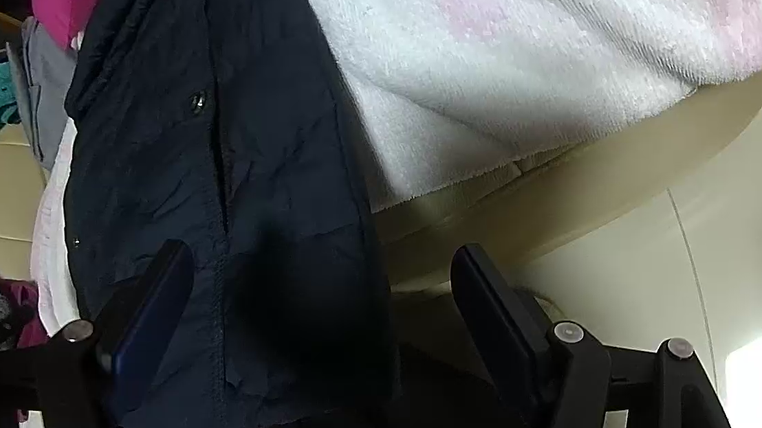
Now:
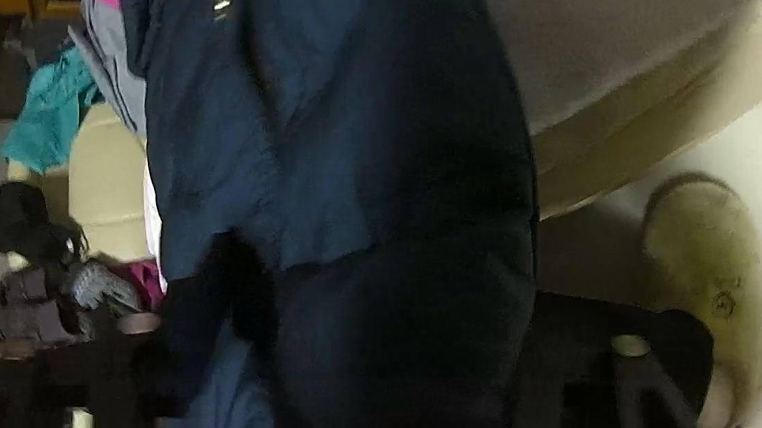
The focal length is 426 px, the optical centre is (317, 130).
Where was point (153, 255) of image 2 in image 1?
[35, 279]
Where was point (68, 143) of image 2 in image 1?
out of view
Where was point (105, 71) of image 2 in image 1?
[28, 95]
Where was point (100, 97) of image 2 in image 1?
[16, 118]
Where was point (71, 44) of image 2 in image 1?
[3, 58]
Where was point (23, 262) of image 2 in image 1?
out of view
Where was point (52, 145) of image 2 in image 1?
out of view
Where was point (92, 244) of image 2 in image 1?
out of view
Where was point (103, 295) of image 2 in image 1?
out of view
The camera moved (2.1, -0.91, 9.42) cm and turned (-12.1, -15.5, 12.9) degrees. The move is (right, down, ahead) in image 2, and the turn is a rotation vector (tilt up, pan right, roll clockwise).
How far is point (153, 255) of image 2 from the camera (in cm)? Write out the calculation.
Match in image 1: (35, 279)
Lens distortion: too large to triangulate
Estimated depth ≈ 81.5 cm
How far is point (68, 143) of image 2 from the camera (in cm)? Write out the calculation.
Match in image 1: out of view, so can't triangulate
Estimated depth ≈ 99.4 cm
